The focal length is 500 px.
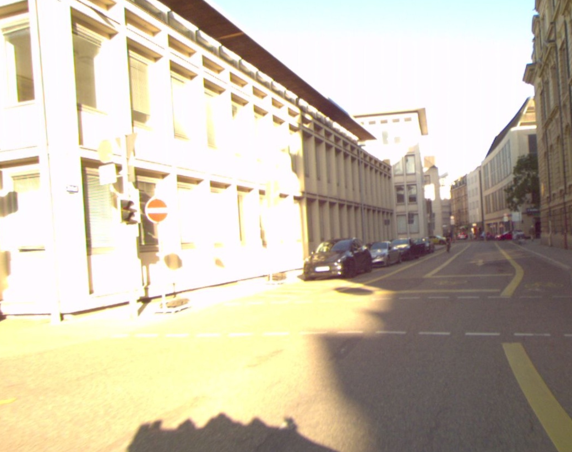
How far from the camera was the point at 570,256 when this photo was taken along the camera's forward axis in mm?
22721

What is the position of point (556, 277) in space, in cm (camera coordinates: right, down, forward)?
(876, 165, 1474)

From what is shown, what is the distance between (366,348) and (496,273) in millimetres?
12297

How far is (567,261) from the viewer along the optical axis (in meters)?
20.4

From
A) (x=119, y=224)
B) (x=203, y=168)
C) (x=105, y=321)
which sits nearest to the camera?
(x=105, y=321)

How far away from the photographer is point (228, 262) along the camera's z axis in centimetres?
2024

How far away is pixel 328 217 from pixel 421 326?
23.0 m

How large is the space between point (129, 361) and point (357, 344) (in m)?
3.61

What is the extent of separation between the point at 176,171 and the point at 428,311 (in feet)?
33.4

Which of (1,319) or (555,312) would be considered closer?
(555,312)

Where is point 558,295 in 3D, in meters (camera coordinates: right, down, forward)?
(6.52, 1.67, 10.90)

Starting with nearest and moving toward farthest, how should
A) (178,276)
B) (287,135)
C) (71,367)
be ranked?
1. (71,367)
2. (178,276)
3. (287,135)

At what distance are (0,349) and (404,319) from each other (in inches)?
305

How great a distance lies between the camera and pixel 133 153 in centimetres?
1579

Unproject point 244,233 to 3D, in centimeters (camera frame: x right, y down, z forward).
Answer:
(-154, 36, 2230)

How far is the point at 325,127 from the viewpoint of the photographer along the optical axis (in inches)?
1235

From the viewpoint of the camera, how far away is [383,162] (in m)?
47.3

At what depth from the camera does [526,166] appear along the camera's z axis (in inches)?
2504

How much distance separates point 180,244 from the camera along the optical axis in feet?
56.0

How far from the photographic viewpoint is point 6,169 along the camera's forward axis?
46.7 feet

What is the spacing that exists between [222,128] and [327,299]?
964 cm

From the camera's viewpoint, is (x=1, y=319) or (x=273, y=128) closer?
(x=1, y=319)
